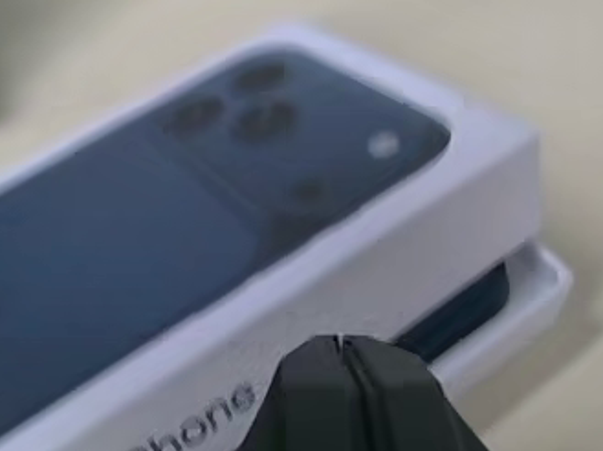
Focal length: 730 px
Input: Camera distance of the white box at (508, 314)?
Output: 0.149 meters
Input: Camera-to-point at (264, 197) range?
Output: 0.137 meters
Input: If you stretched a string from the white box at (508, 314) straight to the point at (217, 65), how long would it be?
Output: 0.088 meters
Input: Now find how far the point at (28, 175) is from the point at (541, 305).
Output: 0.113 meters
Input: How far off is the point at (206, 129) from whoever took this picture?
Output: 0.156 meters
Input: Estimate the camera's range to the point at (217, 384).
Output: 0.111 meters
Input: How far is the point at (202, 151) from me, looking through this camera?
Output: 0.151 meters
